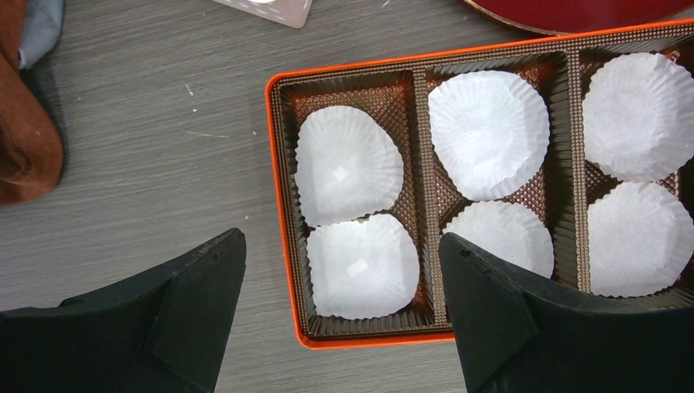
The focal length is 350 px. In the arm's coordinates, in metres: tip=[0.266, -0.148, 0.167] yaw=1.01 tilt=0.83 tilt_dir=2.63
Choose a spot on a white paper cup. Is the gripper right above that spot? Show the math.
White paper cup: at (362, 253)
Spot straight below the gripper: (352, 212)
Error right in the picture ≈ 0.009 m
Error up in the picture ≈ -0.035 m
Picture right, in the arm's axes = (cos(yaw), sin(yaw)) = (cos(1.01), sin(1.01)) = (0.532, 0.847)
Picture up, in the arm's axes = (-sin(yaw), cos(yaw)) = (-0.847, 0.532)
Move = error right · picture right + error up · picture up = 0.009 · (0.532, 0.847) + (-0.035) · (-0.847, 0.532) = (0.034, -0.011) m
New position = tip + move = (0.266, -0.148) + (0.034, -0.011) = (0.300, -0.159) m
Length of the move = √(0.034² + (-0.011)²) = 0.036 m
Lined up (within 0.02 m)? 0.036 ≥ 0.02, so no
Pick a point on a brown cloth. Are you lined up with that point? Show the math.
Brown cloth: at (29, 138)
Spot straight below the gripper: (352, 212)
Error right in the picture ≈ -0.266 m
Error up in the picture ≈ 0.059 m
Picture right, in the arm's axes = (cos(yaw), sin(yaw)) = (cos(1.01), sin(1.01)) = (0.532, 0.847)
Picture up, in the arm's axes = (-sin(yaw), cos(yaw)) = (-0.847, 0.532)
Move = error right · picture right + error up · picture up = -0.266 · (0.532, 0.847) + 0.059 · (-0.847, 0.532) = (-0.191, -0.194) m
New position = tip + move = (0.266, -0.148) + (-0.191, -0.194) = (0.075, -0.342) m
Length of the move = √((-0.191)² + (-0.194)²) = 0.272 m
Lined up (within 0.02 m)? 0.272 ≥ 0.02, so no
